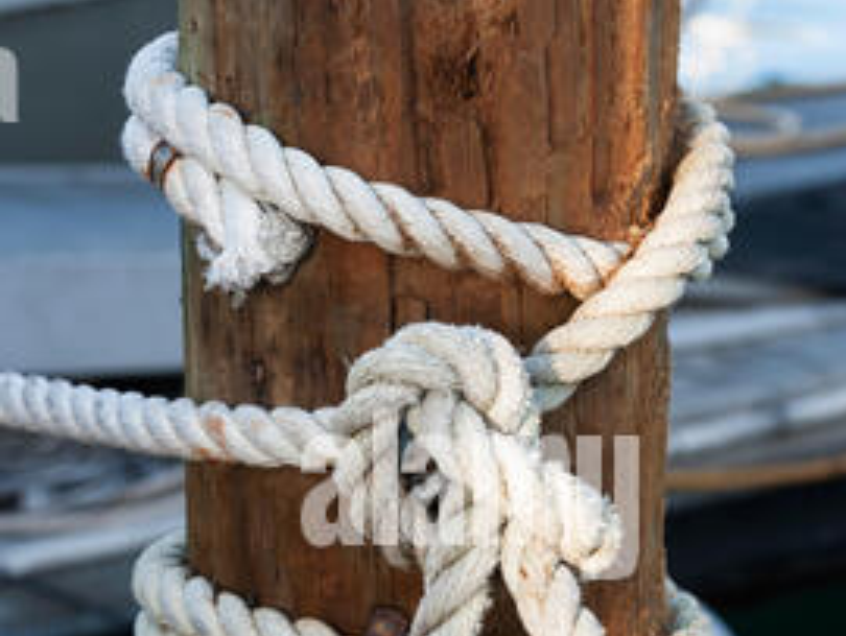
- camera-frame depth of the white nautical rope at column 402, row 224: 1.35 metres
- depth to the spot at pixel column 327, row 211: 1.36 metres
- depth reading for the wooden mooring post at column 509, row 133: 1.35 metres
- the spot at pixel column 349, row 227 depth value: 1.36 metres
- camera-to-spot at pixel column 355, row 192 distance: 1.35 metres
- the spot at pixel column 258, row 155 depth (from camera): 1.37 metres
